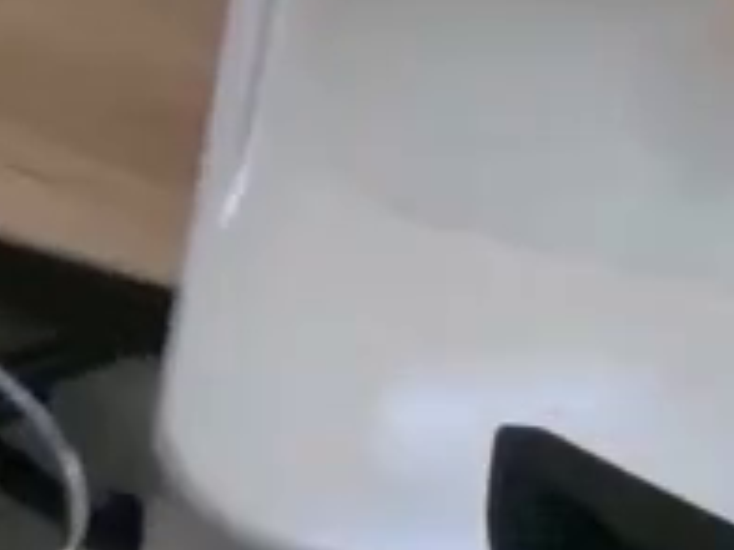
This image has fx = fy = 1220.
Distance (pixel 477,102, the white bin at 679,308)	57mm
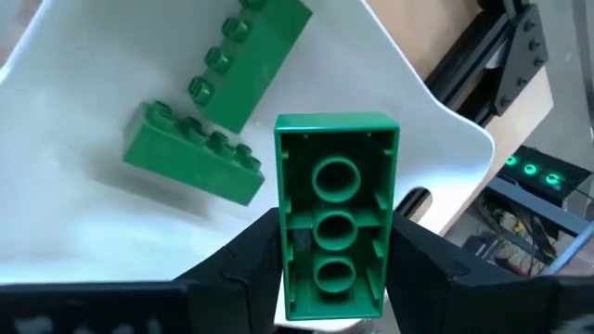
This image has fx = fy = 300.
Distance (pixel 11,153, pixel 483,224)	2426mm
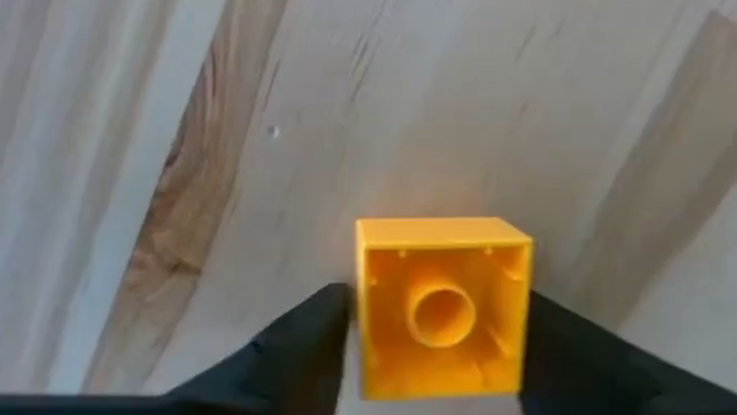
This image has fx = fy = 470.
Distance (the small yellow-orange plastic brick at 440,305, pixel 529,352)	20mm
